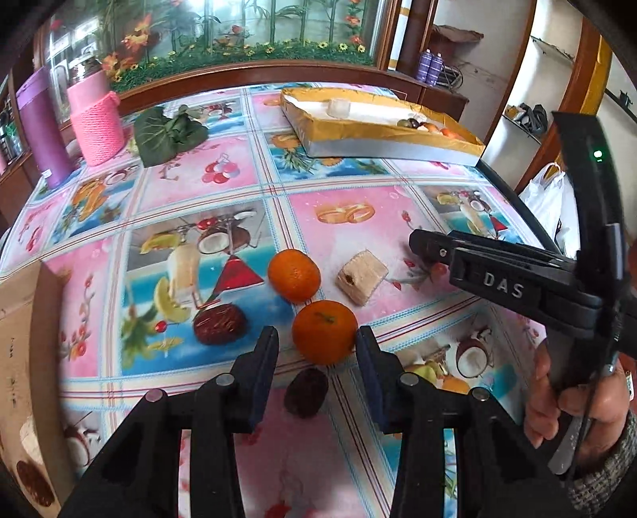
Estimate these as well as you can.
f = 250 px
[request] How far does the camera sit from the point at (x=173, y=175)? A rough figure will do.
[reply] roughly 0.22 metres
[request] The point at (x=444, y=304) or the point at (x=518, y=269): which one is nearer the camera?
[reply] the point at (x=518, y=269)
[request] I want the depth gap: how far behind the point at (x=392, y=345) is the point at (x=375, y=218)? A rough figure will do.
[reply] roughly 0.06 metres
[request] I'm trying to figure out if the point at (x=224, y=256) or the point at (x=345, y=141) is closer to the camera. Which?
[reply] the point at (x=224, y=256)
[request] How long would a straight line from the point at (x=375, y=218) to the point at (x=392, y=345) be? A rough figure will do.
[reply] roughly 0.11 metres
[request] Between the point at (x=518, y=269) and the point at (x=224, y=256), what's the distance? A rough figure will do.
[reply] roughly 0.18 metres
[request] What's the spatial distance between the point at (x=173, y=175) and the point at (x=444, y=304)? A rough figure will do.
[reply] roughly 0.29 metres
